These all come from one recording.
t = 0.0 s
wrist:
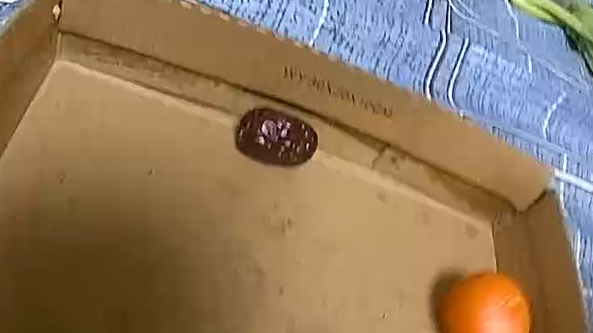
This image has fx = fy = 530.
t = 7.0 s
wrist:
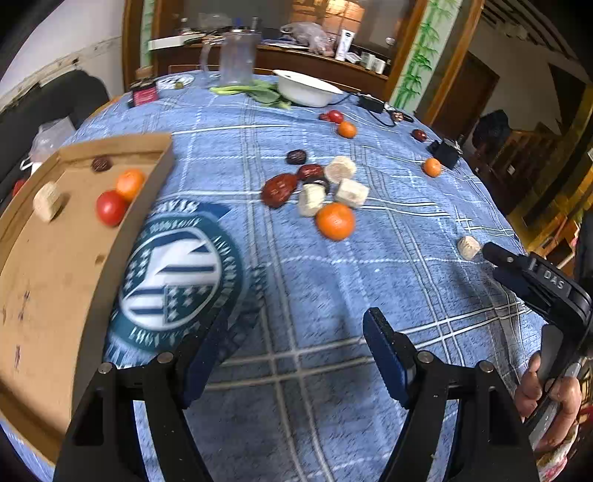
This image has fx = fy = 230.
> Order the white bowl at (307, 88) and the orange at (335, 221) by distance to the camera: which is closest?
The orange is nearer the lens.
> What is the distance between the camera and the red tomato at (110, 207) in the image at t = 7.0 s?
I'd estimate 14.2 centimetres.
